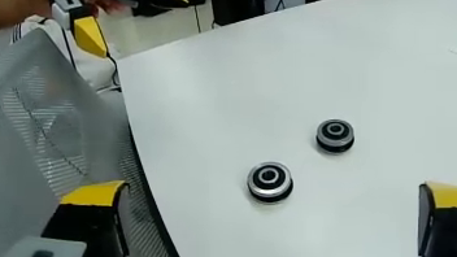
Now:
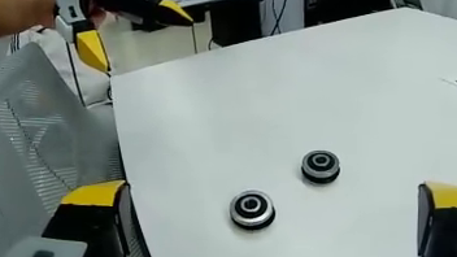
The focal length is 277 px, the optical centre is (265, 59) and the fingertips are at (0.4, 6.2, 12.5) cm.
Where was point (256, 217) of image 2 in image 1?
[274, 188]
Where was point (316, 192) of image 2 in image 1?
[331, 162]
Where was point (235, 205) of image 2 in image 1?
[253, 177]
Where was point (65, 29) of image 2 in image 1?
[62, 16]
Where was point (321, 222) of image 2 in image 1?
[338, 192]
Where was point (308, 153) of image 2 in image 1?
[322, 122]
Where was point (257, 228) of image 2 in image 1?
[275, 200]
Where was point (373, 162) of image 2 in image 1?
[385, 131]
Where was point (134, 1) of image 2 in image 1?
out of view
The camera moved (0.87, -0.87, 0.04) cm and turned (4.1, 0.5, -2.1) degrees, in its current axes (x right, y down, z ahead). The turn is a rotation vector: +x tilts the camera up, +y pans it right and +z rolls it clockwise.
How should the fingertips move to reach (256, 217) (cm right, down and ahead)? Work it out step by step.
Match in image 1: (274, 188)
Lens distortion: too large to triangulate
Depth by eye ≈ 22.2 cm
Right of the camera ≈ -0.8 cm
Down from the camera ≈ 14.3 cm
From the fingertips = (right, down, depth) - fingertips = (-0.8, 14.3, 22.2) - (0.4, 6.2, 12.5) = (-1.2, 8.1, 9.7) cm
Between the fingers? no
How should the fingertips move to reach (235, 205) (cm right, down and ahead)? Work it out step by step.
Match in image 1: (253, 177)
Lens distortion: significant, but it mostly cancels in the depth
Without the rotation = (253, 177) rotated by (-4.1, -0.5, 2.1) degrees = (245, 201)
Parallax in x = 245 - 235 = 10 px
Pixels from centre = 245 - 265 = -20 px
Depth = (focal length · move right - pixels from centre · move ahead) / parallax = (277 · 0.87 - (-20) · 0.04) / 10 = (240.99 - (-0.8)) / 10 = 241.79 / 10 = 24.2 cm
Right of the camera ≈ -2.9 cm
Down from the camera ≈ 14.3 cm
From the fingertips = (right, down, depth) - fingertips = (-2.9, 14.3, 24.2) - (0.4, 6.2, 12.5) = (-3.3, 8.1, 11.7) cm
Between the fingers? no
